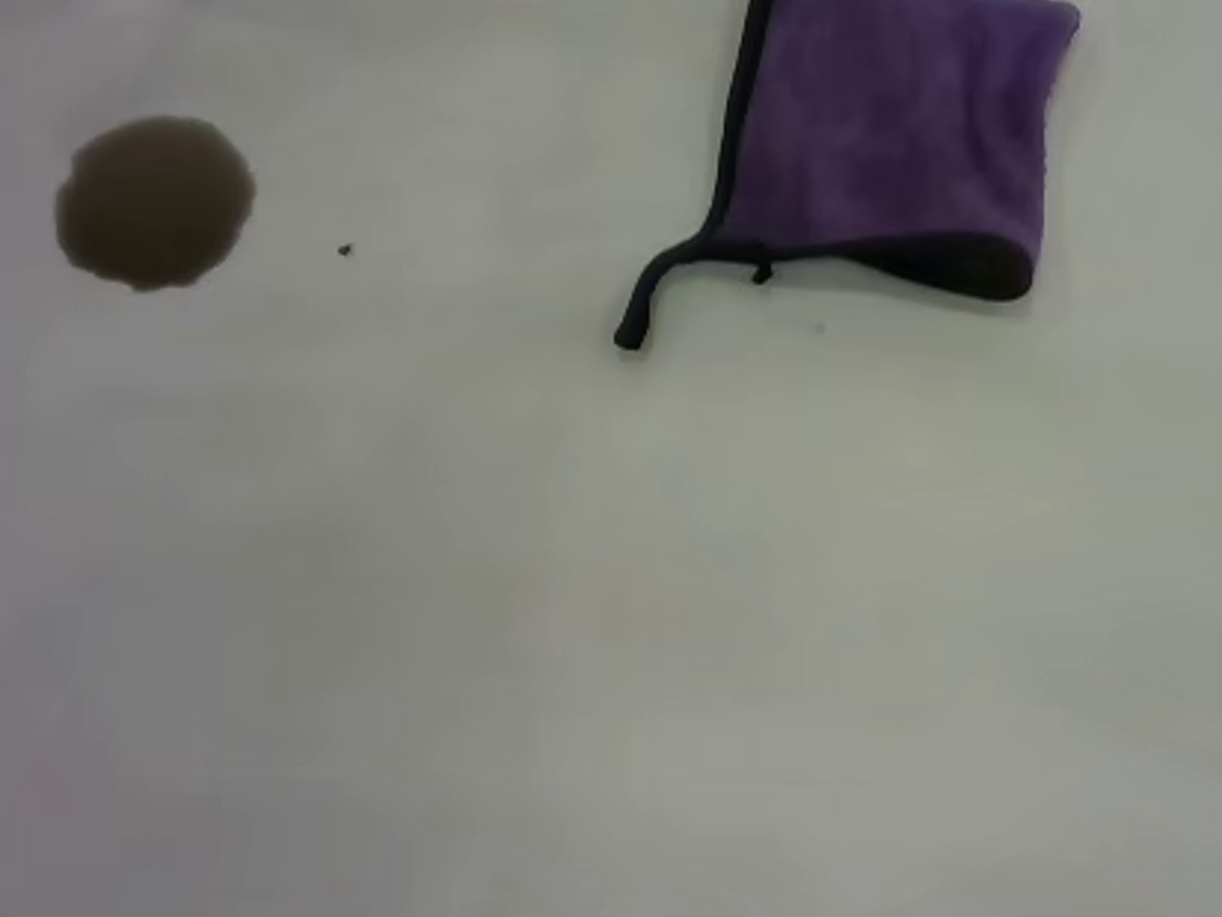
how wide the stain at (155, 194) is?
59 millimeters

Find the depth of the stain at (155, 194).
574 millimeters

